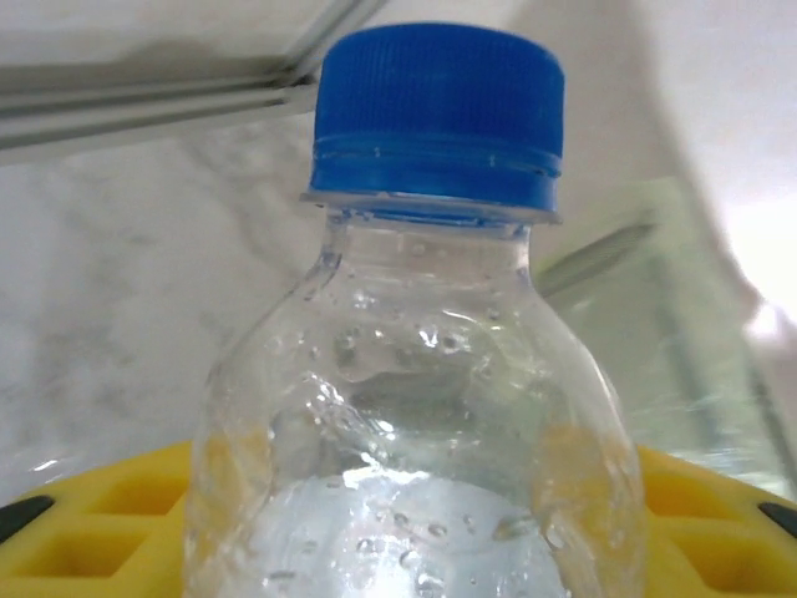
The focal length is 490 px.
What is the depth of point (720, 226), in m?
0.477
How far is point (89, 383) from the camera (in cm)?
29.3
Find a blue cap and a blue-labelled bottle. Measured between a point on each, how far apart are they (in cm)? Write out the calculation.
Blue cap: pixel (432, 109), depth ≈ 6.4 cm
Blue-labelled bottle: pixel (414, 435), depth ≈ 6.3 cm
Gap in the image plane ≈ 4.3 cm
Depth gap = 6.4 - 6.3 = 0.1 cm
Distance = √(gap in the image plane² + depth gap²) = √(4.3² + 0.1²) = 4.3 cm
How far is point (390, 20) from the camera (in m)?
0.545
